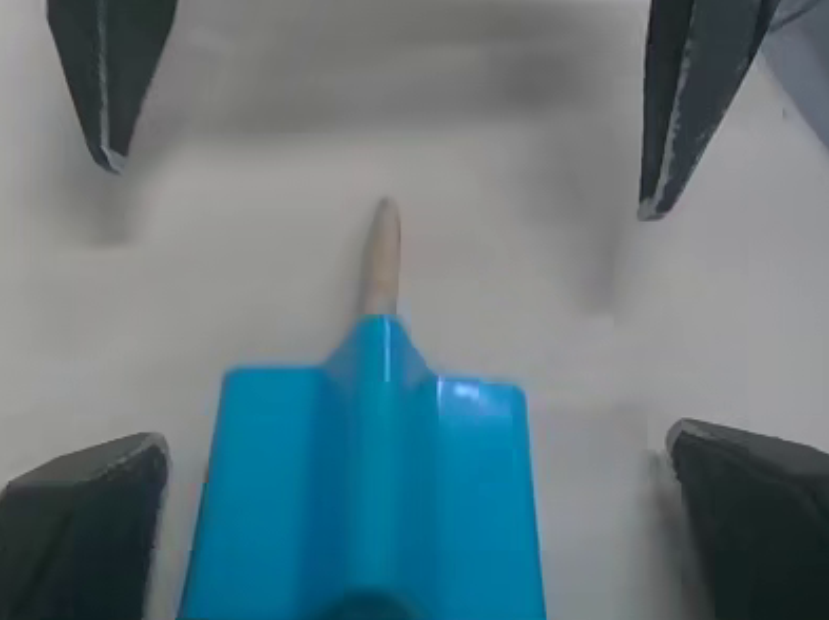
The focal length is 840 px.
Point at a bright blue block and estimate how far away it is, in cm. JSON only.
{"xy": [370, 507], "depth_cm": 7.4}
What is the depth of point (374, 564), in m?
0.069
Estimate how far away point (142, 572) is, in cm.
9.2
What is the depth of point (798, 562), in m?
0.073
